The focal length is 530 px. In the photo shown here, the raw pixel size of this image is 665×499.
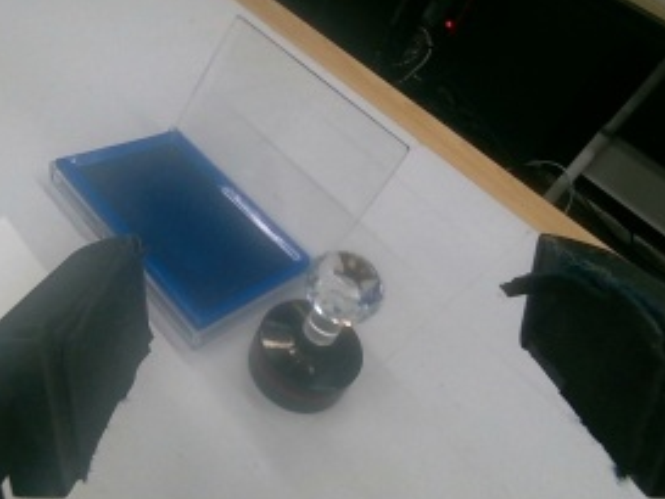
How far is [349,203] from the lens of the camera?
0.988ft

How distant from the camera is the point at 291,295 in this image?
0.30 metres

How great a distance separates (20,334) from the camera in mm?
61

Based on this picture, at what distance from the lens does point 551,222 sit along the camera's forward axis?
0.50 m

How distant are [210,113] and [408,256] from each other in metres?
0.16

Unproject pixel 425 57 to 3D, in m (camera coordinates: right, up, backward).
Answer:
(0.348, 0.732, -2.041)

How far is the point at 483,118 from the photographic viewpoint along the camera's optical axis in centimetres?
199.5

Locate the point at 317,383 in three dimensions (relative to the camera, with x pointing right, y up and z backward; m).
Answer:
(-0.007, -0.061, -0.241)

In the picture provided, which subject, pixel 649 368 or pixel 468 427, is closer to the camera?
pixel 649 368

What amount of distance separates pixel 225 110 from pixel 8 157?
130mm

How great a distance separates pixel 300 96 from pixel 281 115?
0.057 ft

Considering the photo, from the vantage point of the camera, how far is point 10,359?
0.06 metres

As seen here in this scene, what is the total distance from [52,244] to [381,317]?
0.609ft

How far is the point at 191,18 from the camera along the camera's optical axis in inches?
19.46

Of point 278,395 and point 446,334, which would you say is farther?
point 446,334

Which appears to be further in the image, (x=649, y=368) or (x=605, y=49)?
(x=605, y=49)

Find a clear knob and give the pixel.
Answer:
(347,288)

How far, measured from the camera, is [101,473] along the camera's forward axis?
19.9 cm
